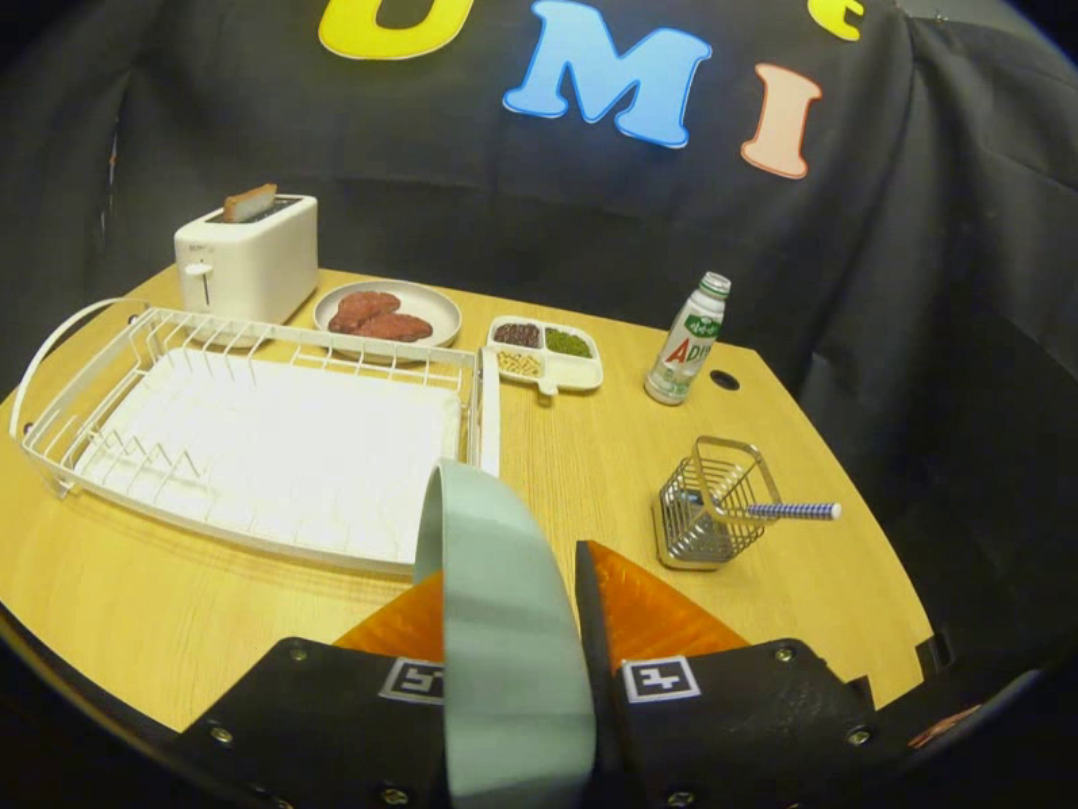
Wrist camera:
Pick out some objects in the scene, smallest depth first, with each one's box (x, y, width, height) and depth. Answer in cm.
- white dish rack: [9, 299, 490, 275], 34.4 cm
- bread slice: [220, 183, 56, 40], 39.2 cm
- white toaster: [174, 193, 145, 130], 39.6 cm
- white bottle: [645, 272, 85, 133], 49.9 cm
- reddish brown meat: [352, 313, 81, 29], 53.9 cm
- reddish brown meat: [329, 291, 71, 42], 53.9 cm
- white divided plate: [487, 315, 116, 76], 55.3 cm
- white divided plate: [312, 280, 151, 72], 61.4 cm
- colorful letter: [741, 64, 81, 116], 73.2 cm

